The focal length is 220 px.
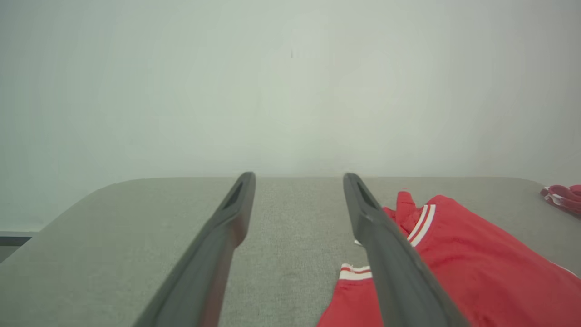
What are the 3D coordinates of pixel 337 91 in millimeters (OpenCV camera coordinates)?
(121, -218, 582)

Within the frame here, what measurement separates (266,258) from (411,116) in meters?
0.595

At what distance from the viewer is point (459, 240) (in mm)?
250

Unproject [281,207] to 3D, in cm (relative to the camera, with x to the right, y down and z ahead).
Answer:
(-1.7, 5.6, 35.5)

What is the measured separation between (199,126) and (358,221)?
582mm

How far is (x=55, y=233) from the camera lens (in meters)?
0.293

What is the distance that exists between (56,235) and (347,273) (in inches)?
15.51

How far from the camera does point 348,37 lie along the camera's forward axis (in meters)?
0.534

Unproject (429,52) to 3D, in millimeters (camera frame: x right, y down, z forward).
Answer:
(367, -321, 569)

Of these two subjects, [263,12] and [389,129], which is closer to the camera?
[263,12]

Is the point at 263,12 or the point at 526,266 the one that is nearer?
the point at 526,266

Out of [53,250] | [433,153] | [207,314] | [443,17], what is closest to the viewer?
[207,314]

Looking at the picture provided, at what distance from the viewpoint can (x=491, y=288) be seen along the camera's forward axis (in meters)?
0.199

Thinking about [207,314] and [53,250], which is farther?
[53,250]

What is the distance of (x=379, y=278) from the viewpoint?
0.070 metres

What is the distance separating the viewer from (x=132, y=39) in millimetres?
487

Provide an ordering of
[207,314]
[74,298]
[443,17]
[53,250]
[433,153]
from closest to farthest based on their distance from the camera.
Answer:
[207,314] → [74,298] → [53,250] → [443,17] → [433,153]

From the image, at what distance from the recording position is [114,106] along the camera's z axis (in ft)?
1.761

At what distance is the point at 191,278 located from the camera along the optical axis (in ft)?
0.199

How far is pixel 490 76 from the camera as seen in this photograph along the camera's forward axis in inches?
24.05

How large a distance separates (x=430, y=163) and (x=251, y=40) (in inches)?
25.29

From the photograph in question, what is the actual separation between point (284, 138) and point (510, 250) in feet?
1.644

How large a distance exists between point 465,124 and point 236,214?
0.818m
